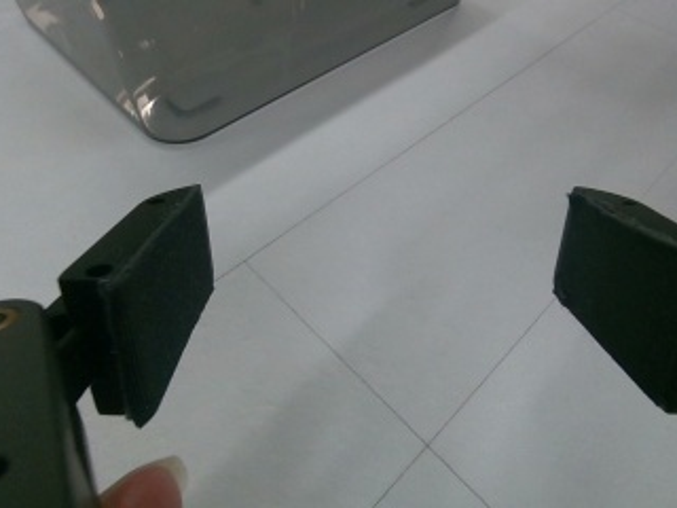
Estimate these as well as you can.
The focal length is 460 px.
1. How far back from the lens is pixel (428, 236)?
It's about 18.6 cm away.
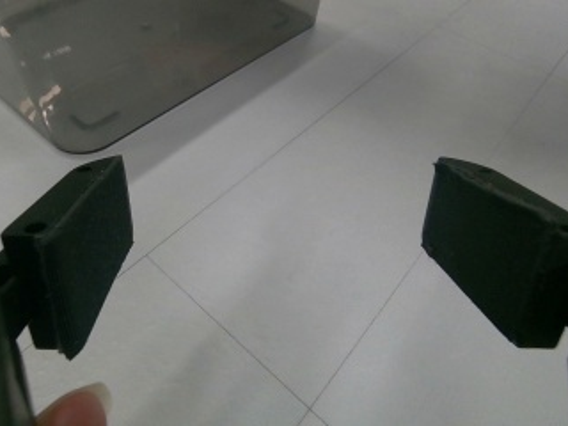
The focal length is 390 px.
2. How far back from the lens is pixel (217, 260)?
It's about 17.1 cm away.
